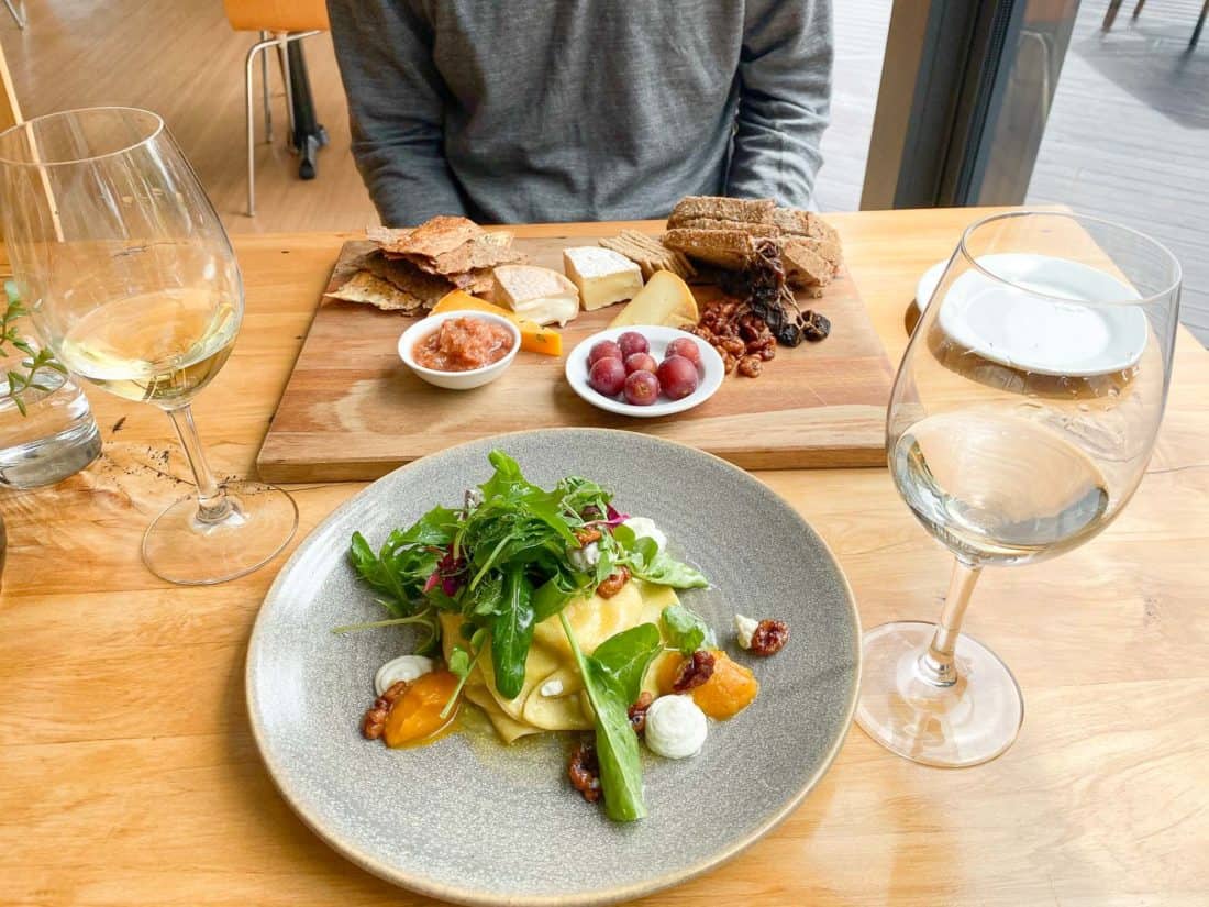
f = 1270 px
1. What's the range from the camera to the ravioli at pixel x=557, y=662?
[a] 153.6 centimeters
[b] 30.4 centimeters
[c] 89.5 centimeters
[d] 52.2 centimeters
[d] 52.2 centimeters
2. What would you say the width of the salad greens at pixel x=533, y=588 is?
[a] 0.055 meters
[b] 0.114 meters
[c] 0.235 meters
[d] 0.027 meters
[b] 0.114 meters
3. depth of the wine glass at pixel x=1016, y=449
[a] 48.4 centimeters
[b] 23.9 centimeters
[a] 48.4 centimeters
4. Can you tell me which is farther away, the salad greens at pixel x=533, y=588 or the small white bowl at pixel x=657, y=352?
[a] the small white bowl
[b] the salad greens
[a] the small white bowl
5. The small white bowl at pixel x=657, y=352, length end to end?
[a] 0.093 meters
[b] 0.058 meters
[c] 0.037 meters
[a] 0.093 meters
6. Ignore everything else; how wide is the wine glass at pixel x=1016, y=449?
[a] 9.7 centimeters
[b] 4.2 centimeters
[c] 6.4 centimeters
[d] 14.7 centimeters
[a] 9.7 centimeters
